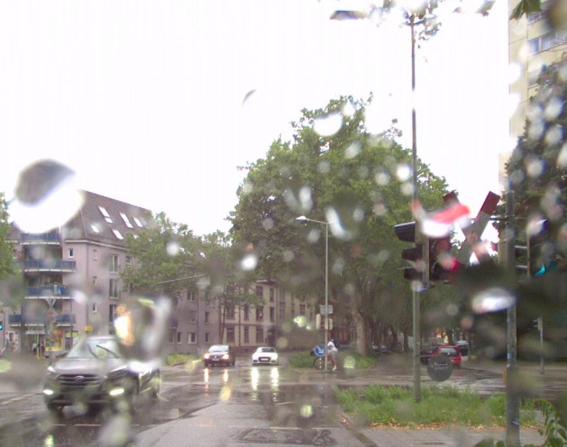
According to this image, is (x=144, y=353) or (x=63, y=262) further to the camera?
(x=63, y=262)

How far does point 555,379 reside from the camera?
6699 millimetres

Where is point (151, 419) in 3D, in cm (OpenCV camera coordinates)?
(-244, 354, 898)

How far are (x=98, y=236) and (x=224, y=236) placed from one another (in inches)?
658

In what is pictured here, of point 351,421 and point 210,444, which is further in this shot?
point 351,421

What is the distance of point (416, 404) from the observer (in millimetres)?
9503

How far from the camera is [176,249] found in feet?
173

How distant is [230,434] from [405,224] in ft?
13.4

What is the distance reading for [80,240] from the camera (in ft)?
173

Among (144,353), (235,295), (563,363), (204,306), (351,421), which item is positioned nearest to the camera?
(563,363)

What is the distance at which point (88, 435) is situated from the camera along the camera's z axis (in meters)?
9.82

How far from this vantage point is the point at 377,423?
891cm

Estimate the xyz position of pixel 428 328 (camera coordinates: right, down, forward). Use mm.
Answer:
(1995, 1447, 7310)

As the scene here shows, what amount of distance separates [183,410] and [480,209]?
6.68 m

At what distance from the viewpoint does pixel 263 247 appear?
135ft

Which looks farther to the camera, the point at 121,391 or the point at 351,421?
the point at 121,391

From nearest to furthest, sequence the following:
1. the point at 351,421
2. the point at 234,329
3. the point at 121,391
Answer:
1. the point at 351,421
2. the point at 121,391
3. the point at 234,329

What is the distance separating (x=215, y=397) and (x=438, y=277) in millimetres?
7652

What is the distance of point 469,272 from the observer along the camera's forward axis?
726cm

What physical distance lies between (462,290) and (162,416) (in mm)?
5970

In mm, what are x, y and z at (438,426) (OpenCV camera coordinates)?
(2667, 3444, 8710)

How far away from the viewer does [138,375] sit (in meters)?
10.8

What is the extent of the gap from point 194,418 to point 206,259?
185 ft
